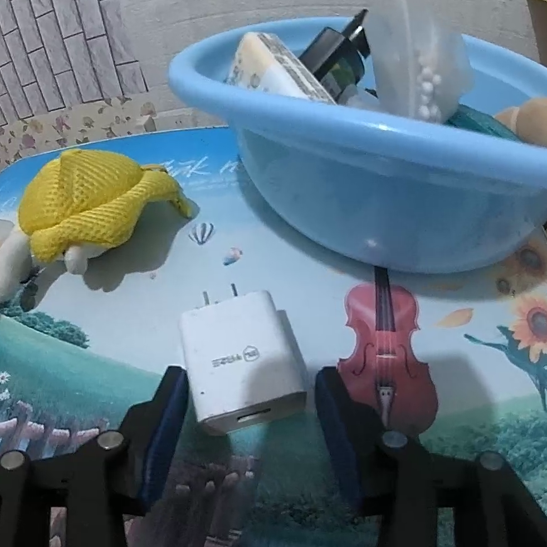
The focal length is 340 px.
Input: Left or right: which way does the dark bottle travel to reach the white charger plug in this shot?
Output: left
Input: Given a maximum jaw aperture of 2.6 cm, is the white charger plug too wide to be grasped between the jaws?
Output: yes
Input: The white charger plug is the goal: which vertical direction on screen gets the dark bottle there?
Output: down
